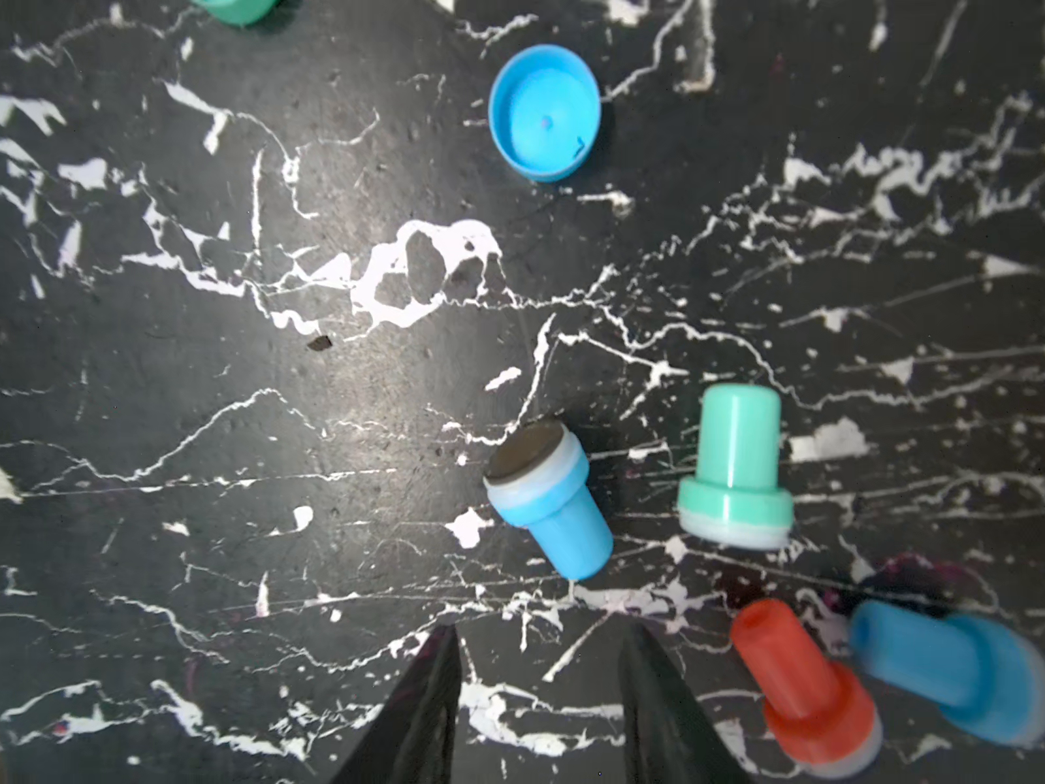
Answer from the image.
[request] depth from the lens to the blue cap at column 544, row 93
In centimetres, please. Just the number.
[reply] 10.9
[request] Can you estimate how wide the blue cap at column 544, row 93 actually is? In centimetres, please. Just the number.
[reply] 2.7
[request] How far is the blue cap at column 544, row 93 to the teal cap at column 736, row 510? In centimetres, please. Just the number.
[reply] 10.4
